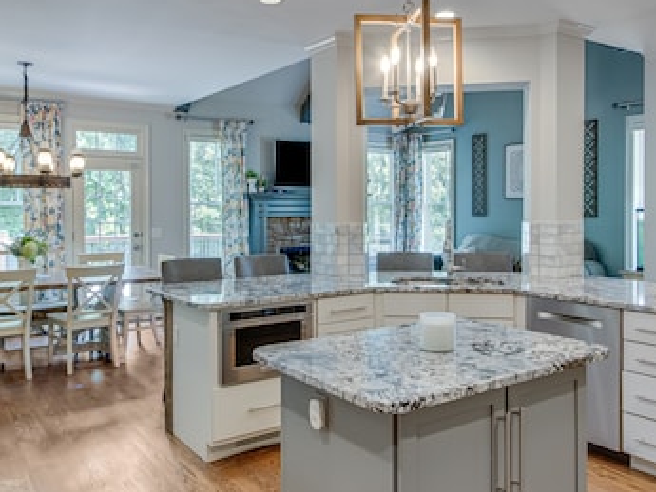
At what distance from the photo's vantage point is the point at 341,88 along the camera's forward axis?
4.28 meters

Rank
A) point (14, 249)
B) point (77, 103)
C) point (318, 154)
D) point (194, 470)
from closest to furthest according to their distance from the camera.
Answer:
point (194, 470)
point (318, 154)
point (14, 249)
point (77, 103)

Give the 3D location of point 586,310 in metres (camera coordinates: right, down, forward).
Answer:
(1.40, 0.35, 3.31)

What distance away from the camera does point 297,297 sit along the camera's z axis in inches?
139

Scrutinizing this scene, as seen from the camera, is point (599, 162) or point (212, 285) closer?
point (212, 285)

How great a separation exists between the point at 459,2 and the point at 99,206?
499 centimetres

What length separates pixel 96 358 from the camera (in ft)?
18.7

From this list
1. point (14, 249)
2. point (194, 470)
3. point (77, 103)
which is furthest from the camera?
point (77, 103)

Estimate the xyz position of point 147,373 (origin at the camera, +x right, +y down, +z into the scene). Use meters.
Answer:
(-1.46, 1.02, 5.12)

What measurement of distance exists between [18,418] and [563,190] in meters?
3.85

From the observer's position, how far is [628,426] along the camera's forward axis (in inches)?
125

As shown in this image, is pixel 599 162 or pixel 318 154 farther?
pixel 599 162

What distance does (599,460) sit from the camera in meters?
3.34

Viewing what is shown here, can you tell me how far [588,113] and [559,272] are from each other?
2970 mm

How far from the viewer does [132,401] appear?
4405 mm

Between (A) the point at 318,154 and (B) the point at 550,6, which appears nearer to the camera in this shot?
(B) the point at 550,6

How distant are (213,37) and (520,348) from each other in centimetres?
328

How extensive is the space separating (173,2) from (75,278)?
241cm

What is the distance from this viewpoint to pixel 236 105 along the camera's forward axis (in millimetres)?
7860

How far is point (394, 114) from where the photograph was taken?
242cm

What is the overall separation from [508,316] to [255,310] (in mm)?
1519

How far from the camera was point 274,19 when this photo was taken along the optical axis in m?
3.94

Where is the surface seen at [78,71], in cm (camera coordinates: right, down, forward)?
(-222, -157, 552)
